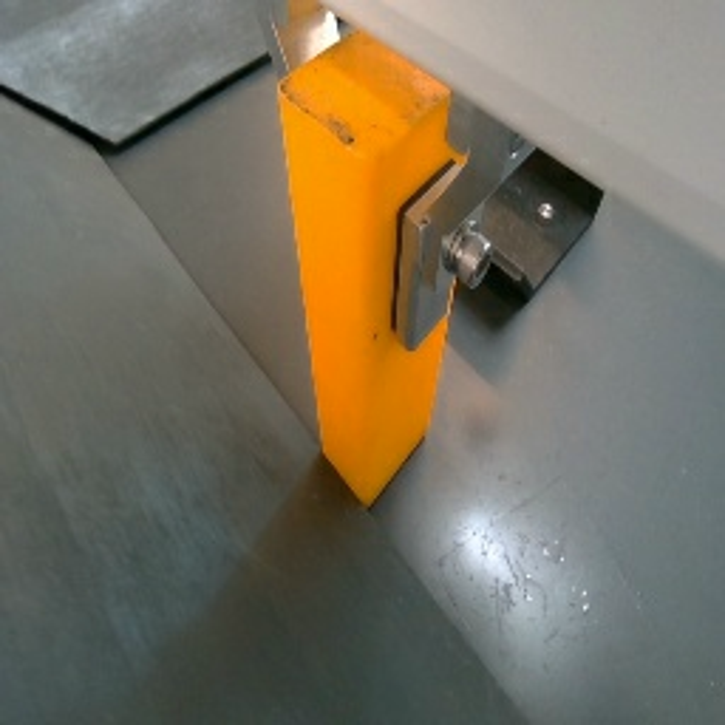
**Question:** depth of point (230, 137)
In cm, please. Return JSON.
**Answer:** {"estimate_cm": 35.6}

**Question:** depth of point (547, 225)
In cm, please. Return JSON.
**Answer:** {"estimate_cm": 29.1}

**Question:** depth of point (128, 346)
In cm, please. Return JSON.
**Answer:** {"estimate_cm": 19.1}

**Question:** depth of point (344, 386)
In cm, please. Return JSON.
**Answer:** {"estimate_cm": 16.9}

